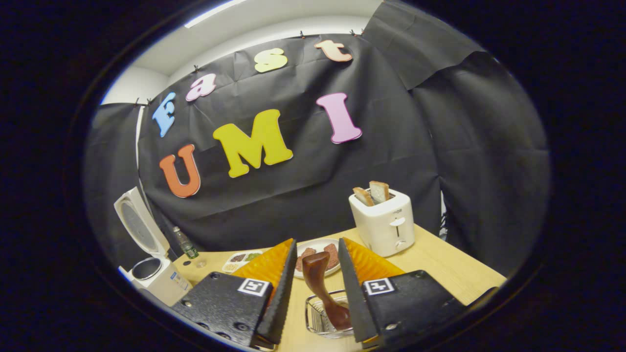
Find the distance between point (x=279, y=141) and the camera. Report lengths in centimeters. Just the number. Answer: 73.6
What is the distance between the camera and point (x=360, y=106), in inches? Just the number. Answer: 28.2
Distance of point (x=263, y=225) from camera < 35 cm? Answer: No.
